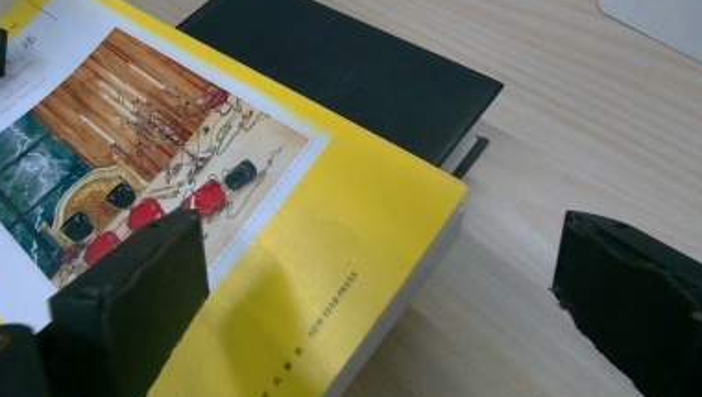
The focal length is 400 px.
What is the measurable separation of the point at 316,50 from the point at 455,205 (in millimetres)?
96

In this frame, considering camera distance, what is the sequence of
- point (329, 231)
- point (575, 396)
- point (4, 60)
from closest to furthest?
point (329, 231)
point (575, 396)
point (4, 60)

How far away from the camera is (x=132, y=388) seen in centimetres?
6.3

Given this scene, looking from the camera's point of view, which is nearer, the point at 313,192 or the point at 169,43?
the point at 313,192

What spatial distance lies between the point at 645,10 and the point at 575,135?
93 mm

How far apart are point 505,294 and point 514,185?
0.048 meters

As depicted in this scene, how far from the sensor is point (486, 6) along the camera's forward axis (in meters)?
0.228

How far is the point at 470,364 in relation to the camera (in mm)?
142

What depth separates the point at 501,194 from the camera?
17.2 cm

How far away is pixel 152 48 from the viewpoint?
153mm

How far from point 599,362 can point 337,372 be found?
9.9cm

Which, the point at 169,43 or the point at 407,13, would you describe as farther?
the point at 407,13

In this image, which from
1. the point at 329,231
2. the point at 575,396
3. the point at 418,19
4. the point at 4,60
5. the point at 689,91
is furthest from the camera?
the point at 418,19

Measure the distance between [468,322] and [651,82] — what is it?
14.8 cm

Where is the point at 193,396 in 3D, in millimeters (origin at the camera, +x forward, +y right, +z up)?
(102, -41, -51)

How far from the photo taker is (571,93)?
0.194 m

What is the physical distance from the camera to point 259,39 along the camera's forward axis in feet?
0.578

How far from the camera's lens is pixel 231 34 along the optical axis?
0.180 metres

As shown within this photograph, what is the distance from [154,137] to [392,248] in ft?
0.298

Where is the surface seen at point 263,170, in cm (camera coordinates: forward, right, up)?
(12.6, -2.8, 0.9)

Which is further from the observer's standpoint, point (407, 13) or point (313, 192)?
point (407, 13)

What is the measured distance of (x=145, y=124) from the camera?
140mm

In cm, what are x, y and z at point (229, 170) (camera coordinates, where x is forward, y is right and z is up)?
(12.8, -3.9, 0.9)
